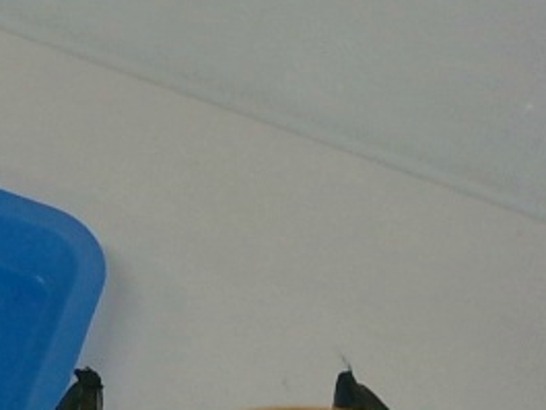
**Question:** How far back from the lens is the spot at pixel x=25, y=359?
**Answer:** About 36.0 cm from the camera.

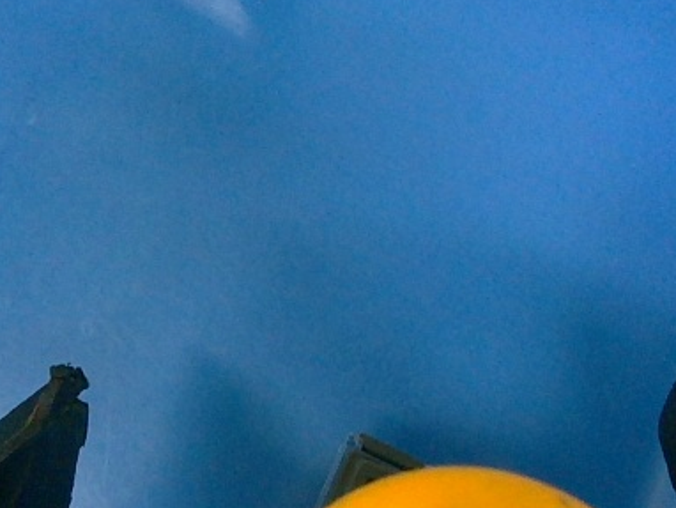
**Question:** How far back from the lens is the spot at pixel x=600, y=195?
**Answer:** About 14.1 cm from the camera.

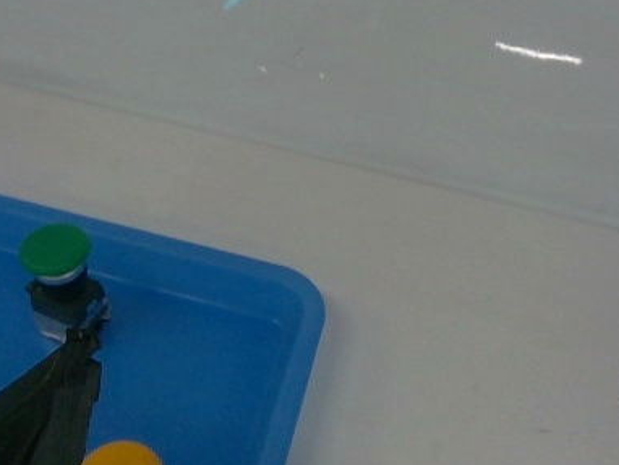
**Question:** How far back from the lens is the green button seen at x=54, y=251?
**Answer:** About 34.7 cm from the camera.

